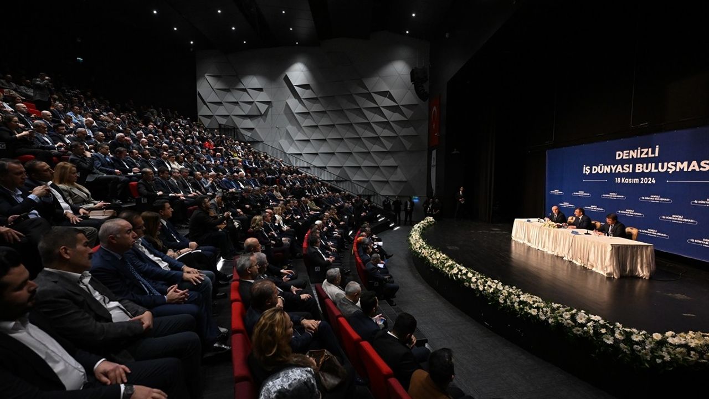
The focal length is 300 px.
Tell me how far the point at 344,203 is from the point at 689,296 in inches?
421

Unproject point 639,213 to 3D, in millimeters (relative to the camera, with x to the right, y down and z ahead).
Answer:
(5962, 284, 6348)

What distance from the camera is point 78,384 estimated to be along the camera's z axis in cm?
138

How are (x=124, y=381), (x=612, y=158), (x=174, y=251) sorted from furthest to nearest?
(x=612, y=158)
(x=174, y=251)
(x=124, y=381)

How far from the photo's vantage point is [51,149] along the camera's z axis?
4.92 m

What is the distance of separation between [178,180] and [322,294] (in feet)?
16.1

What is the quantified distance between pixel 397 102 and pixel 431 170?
4064 millimetres

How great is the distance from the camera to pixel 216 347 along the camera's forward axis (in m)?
2.60

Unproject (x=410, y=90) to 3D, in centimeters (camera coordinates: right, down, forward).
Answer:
(291, -571, 1584)

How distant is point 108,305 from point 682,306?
5.96m

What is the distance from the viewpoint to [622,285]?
4.60 metres

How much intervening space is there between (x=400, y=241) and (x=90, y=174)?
873 cm

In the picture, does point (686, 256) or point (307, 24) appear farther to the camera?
point (307, 24)

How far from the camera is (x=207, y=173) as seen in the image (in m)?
9.33

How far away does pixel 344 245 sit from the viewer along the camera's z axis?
29.9ft

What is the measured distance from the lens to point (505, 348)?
3729 mm

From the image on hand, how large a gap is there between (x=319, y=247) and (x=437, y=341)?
2829 millimetres

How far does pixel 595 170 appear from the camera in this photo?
747 cm

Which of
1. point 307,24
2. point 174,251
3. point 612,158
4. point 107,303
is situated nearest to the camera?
point 107,303

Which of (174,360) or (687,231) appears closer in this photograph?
(174,360)

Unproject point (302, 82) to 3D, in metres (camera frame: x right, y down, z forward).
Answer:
(-2.94, -6.54, 17.03)

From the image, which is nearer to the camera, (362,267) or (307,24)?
(362,267)

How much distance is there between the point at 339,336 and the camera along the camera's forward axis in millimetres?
3002
